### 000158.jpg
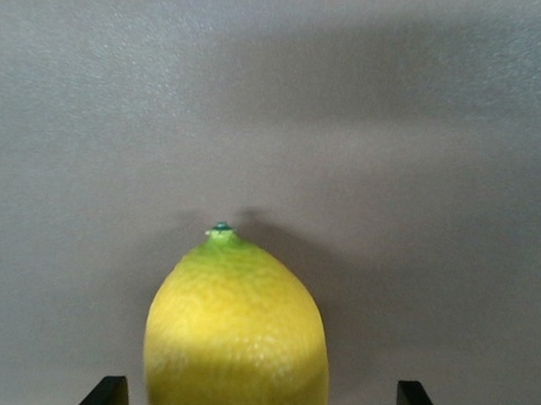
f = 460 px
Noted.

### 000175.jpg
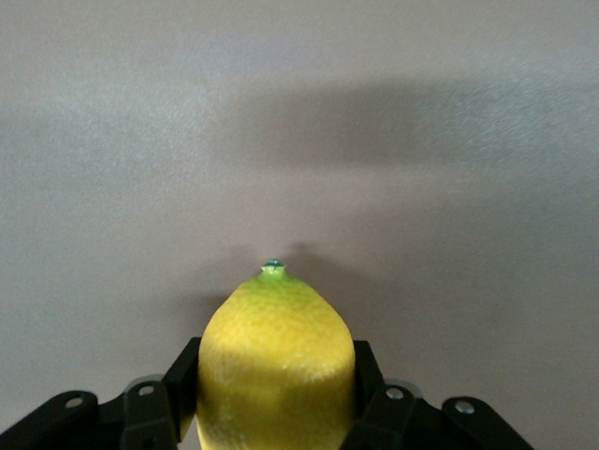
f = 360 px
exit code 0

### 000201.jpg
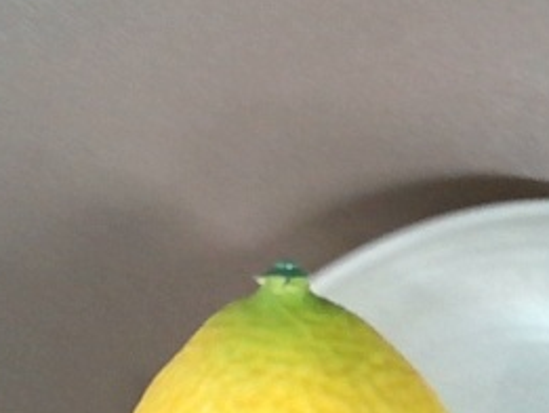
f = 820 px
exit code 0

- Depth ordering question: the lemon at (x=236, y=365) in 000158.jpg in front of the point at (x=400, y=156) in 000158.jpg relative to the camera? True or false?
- True
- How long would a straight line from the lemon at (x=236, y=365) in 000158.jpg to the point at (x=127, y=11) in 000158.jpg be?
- Looks like 122 millimeters.
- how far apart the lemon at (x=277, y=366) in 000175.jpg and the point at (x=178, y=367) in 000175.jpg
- It comes to 39 millimeters.
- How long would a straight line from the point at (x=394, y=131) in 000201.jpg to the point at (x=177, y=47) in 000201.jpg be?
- 57 millimeters
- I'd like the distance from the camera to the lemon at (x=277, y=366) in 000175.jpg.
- 118 millimeters or so.
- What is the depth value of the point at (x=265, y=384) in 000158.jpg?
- 132 millimeters from the camera.
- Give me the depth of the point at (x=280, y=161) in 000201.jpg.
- Close to 205 millimeters.
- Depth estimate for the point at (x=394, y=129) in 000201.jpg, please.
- Roughly 203 millimeters from the viewpoint.
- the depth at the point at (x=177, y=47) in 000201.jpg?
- About 200 millimeters from the camera.
